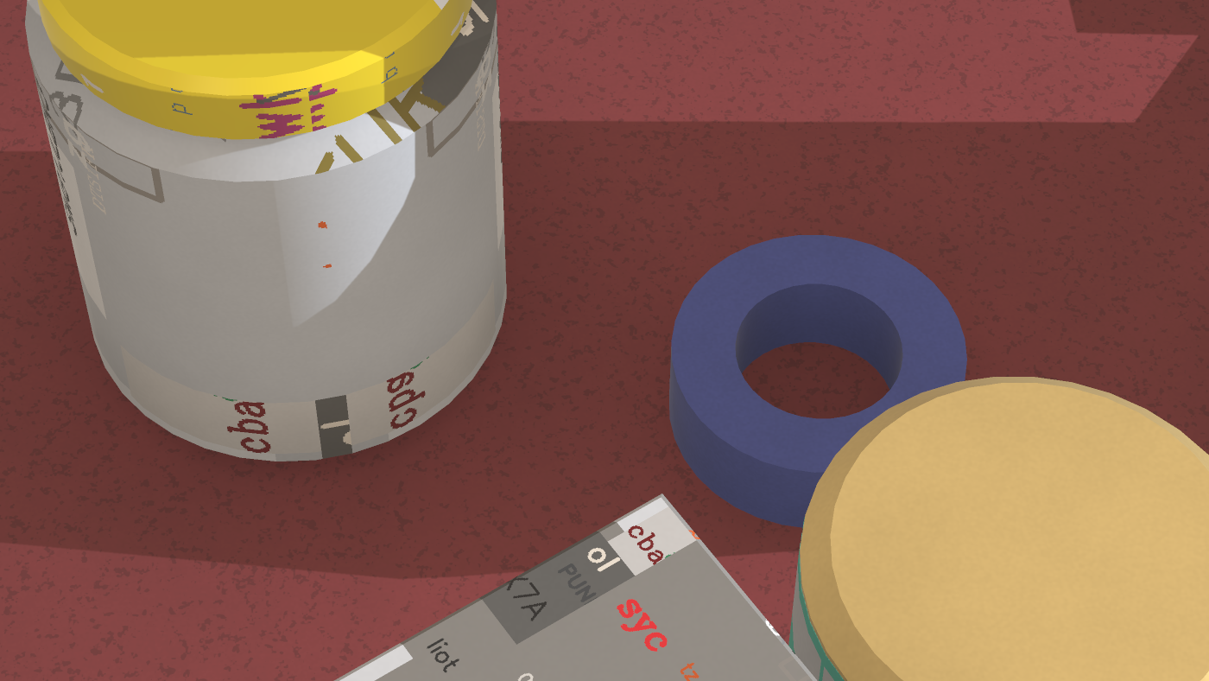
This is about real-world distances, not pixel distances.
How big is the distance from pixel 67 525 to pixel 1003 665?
0.222m

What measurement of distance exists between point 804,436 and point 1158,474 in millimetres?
135

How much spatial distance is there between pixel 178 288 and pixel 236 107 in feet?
0.165

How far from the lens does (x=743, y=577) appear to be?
1.793ft

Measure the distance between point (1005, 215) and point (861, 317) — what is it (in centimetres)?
5.0

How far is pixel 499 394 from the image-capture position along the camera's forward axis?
1.875ft

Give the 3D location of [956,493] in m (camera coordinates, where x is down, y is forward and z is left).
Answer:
(0.022, 0.412, -0.050)

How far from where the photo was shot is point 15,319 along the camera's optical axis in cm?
58.2

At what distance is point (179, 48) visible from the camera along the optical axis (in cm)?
47.9

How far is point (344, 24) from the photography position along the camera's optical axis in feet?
1.581

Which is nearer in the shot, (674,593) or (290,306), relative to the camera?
(674,593)

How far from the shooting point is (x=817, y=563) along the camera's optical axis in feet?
1.335

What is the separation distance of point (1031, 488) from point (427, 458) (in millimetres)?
177

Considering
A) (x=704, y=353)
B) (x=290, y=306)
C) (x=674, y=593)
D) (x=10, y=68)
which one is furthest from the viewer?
(x=10, y=68)

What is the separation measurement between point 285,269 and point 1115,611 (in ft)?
0.566

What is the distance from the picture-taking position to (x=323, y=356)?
52.9 cm

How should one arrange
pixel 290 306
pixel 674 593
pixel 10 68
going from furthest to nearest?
1. pixel 10 68
2. pixel 290 306
3. pixel 674 593

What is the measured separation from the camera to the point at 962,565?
40.5 centimetres

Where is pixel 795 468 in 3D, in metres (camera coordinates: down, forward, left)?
(0.024, 0.538, -0.035)

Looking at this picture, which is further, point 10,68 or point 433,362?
point 10,68

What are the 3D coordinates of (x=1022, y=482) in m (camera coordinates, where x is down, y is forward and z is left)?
(0.020, 0.413, -0.059)

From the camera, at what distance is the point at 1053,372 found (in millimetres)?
576
